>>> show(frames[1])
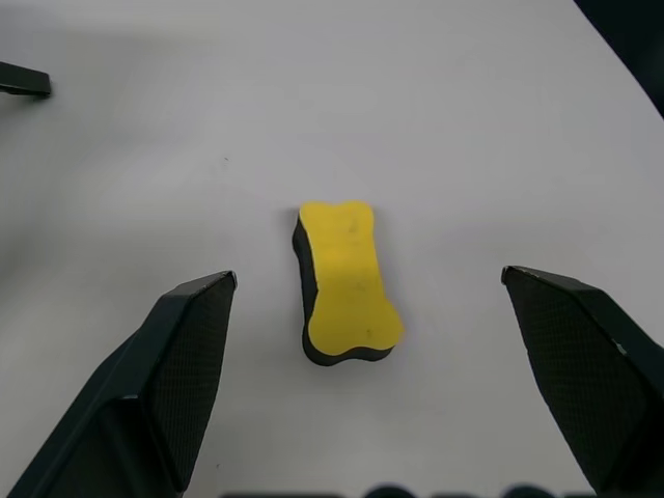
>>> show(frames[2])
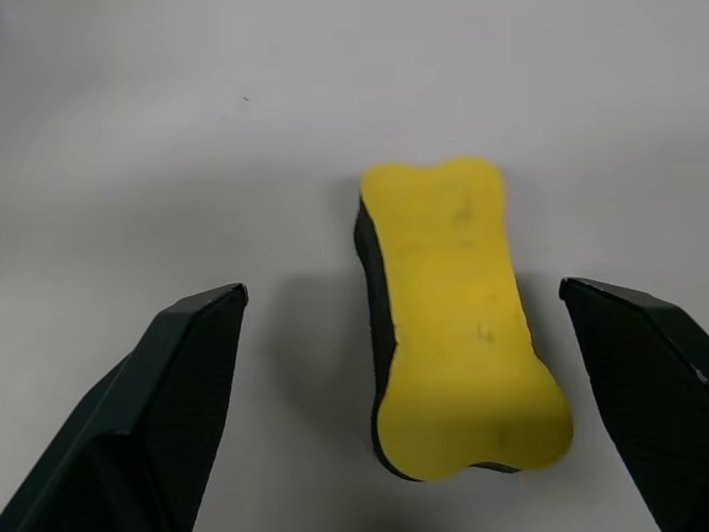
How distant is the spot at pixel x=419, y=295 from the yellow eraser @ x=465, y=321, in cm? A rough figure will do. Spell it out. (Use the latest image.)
one centimetre
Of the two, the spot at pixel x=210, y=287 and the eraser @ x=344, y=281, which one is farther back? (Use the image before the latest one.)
the eraser @ x=344, y=281
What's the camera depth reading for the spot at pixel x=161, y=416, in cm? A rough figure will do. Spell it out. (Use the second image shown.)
six centimetres
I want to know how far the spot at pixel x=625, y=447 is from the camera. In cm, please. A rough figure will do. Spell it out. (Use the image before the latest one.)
six centimetres
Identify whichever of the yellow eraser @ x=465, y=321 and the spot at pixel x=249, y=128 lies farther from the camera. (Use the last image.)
the spot at pixel x=249, y=128
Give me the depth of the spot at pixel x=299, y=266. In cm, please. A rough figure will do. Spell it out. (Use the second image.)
twelve centimetres
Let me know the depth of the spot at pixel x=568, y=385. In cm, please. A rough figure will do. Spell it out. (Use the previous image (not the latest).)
eight centimetres
